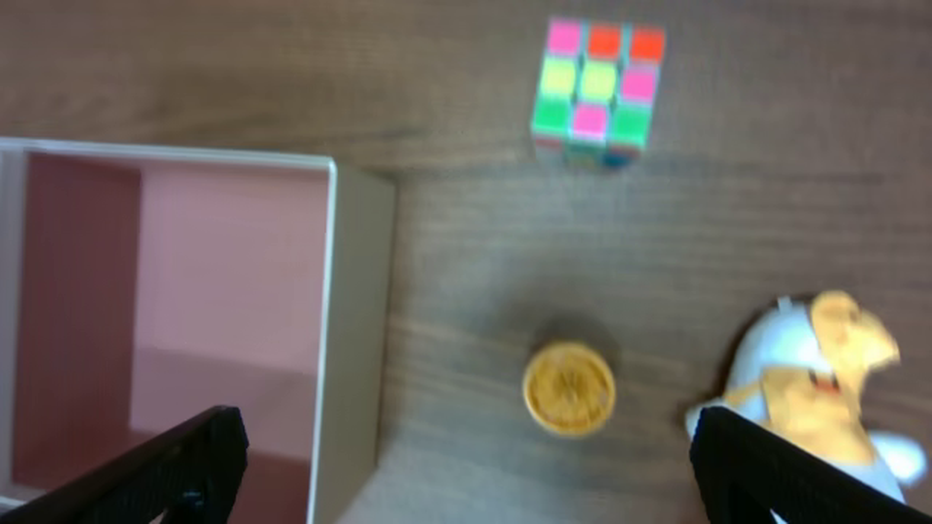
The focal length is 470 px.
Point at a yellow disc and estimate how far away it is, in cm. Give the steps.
Position in the image: (567, 389)
Edges: (522, 388), (615, 388)
Size in the image = 615 - 522 = 93 px
Real size: about 5.1 cm
Depth = focal length * real size / size in the image = 470 * 5.1 / 93 = 25.8 cm
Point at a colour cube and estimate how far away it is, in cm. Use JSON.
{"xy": [591, 88], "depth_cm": 22.5}
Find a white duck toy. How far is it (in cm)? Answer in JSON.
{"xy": [816, 386], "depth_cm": 21.9}
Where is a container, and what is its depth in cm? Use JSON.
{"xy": [354, 304], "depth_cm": 24.6}
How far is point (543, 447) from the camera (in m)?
0.290
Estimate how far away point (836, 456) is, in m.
0.205
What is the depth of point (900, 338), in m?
0.255
